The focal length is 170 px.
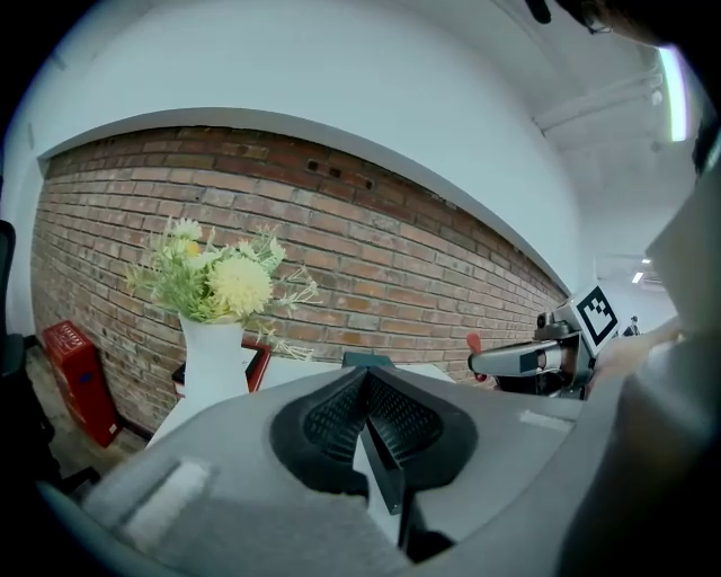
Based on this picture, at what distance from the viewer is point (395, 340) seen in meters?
0.62

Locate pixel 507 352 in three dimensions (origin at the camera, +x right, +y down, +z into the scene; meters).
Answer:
(0.160, 0.073, 0.147)

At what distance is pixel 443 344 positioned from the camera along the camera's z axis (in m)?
0.70

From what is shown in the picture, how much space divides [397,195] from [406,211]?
6.6cm

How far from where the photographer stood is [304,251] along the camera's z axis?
1.623ft

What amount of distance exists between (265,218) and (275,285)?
8.13 inches

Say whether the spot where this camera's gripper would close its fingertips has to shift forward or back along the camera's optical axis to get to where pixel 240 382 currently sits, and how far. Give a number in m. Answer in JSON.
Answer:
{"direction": "forward", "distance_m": 0.057}

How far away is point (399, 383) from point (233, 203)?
23.85 inches

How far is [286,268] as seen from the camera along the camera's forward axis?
0.48m

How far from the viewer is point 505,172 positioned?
55.7cm

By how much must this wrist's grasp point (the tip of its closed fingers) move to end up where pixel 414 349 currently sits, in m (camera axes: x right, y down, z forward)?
(0.203, 0.209, 0.545)

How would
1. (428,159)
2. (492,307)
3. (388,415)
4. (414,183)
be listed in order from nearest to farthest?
(388,415), (428,159), (414,183), (492,307)

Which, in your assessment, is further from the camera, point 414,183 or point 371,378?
point 414,183

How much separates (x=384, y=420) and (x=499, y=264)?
1041 millimetres

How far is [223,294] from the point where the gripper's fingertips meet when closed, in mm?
139

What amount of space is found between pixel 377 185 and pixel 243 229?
0.46 meters

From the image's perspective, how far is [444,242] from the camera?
0.65 metres

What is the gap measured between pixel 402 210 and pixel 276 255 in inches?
20.28

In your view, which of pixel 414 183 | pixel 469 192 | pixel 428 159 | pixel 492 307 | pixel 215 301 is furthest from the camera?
pixel 492 307

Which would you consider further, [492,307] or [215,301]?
[492,307]

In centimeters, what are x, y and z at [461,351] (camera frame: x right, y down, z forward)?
(49.5, 32.7, 75.1)

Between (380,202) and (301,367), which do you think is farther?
(380,202)

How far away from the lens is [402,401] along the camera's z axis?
67 millimetres

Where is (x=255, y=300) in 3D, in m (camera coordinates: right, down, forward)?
(-0.106, 0.014, 0.152)

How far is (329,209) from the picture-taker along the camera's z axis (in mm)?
502

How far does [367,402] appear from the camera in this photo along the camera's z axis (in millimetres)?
96

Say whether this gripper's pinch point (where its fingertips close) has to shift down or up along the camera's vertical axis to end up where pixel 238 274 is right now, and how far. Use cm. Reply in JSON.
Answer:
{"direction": "up", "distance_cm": 6.4}
